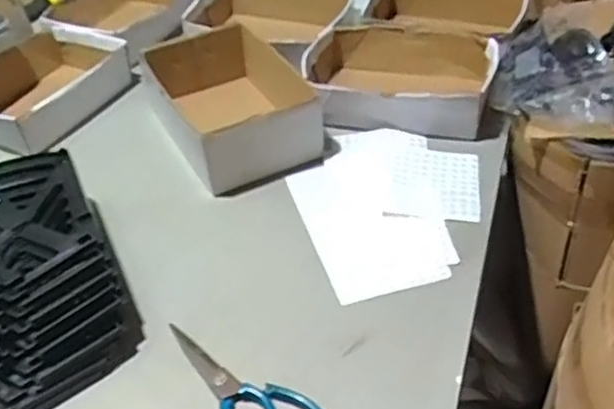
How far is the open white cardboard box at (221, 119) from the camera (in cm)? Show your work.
Endpoints: (204, 32), (260, 180)
Actual size ≈ 21.9 cm
Apparent size = √((260 − 204)² + (180 − 32)²) = 158 px
Focal length ≈ 690 px
Depth = focal length × actual size / apparent size = 690 × 21.9 / 158 = 95.6 cm
